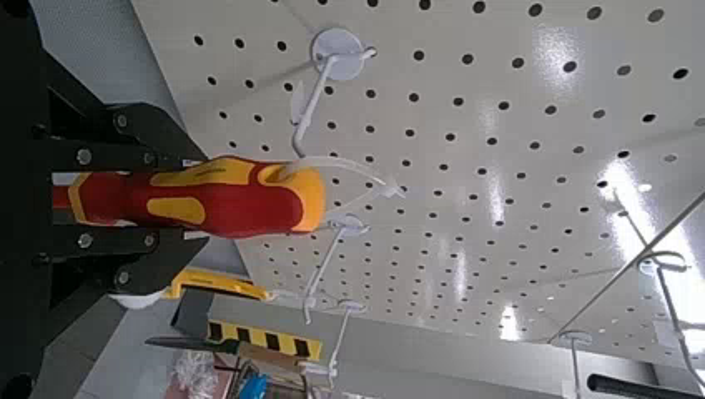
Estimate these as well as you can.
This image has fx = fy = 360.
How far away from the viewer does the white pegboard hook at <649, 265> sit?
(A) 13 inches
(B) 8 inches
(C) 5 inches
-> A
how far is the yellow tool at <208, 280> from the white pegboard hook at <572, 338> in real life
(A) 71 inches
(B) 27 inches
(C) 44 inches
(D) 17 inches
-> D
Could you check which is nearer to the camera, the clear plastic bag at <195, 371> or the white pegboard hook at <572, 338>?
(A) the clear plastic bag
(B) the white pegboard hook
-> B
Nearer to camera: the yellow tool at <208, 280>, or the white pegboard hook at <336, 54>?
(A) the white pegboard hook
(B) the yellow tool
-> A
